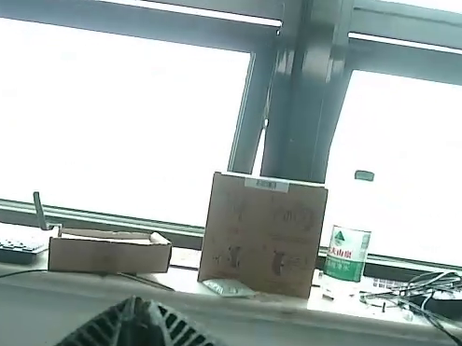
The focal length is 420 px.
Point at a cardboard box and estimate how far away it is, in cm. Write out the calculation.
Location: (265, 234)
Edges: (205, 224), (319, 243)
Apparent span = √((319 − 205)² + (243 − 224)²) = 116 px
Physical span ≈ 17.3 cm
Distance from the camera = focal length × physical span / apparent span = 420 × 17.3 / 116 = 62.6 cm
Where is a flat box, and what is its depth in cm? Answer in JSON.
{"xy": [105, 252], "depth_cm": 63.6}
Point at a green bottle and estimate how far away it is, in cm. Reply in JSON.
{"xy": [343, 254], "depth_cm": 74.2}
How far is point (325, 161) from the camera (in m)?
0.806
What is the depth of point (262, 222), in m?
0.640
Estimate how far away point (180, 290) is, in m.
0.615
